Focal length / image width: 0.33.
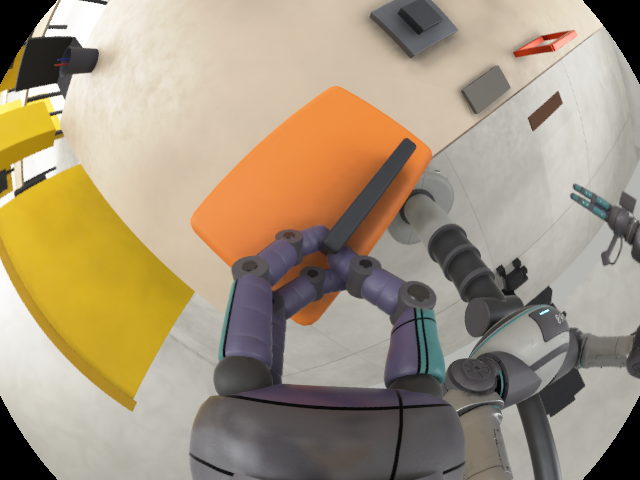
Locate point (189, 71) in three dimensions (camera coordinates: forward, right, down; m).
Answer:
(0.307, -0.289, -0.374)

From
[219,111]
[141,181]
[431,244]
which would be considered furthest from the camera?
[431,244]

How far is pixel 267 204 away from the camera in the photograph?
104 millimetres

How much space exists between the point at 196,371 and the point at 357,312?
2471 millimetres

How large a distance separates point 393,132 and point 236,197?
0.10 meters

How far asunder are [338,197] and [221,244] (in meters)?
0.06

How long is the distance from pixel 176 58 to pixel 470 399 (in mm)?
817

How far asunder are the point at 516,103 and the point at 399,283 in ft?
5.48

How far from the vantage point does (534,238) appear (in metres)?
1.21

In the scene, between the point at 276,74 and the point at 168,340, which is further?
the point at 168,340

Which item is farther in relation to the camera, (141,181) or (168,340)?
(168,340)

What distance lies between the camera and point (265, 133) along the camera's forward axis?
386mm

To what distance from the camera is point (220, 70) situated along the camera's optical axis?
0.31 metres

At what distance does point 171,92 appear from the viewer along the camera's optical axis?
1.081 ft

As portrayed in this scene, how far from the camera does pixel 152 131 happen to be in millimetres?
376

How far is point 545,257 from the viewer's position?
1288 mm

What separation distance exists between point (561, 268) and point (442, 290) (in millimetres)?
1854

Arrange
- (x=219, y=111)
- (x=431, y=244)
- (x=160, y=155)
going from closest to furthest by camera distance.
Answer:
(x=219, y=111) < (x=160, y=155) < (x=431, y=244)

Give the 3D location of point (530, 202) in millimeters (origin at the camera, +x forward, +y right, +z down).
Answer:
(1066, 1625, -290)

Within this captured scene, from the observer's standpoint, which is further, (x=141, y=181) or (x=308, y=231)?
(x=141, y=181)

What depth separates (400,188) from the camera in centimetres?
11.2

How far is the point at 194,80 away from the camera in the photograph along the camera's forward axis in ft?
1.05

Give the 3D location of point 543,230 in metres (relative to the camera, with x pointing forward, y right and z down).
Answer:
(1.158, 1.987, -0.084)
